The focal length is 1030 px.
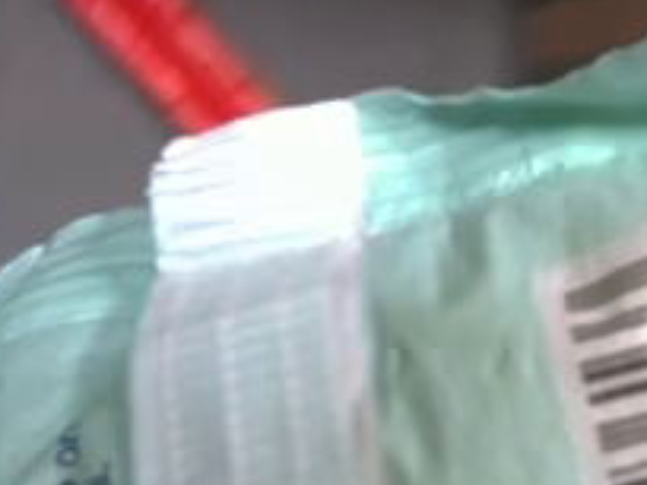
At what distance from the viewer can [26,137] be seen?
333mm

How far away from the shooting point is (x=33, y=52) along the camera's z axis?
0.33 meters

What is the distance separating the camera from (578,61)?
336 mm

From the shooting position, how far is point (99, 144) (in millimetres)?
339

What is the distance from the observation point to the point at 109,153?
33.9 centimetres

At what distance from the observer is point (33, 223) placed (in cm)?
33.2

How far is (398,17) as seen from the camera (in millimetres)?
364

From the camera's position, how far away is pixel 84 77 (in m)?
0.34
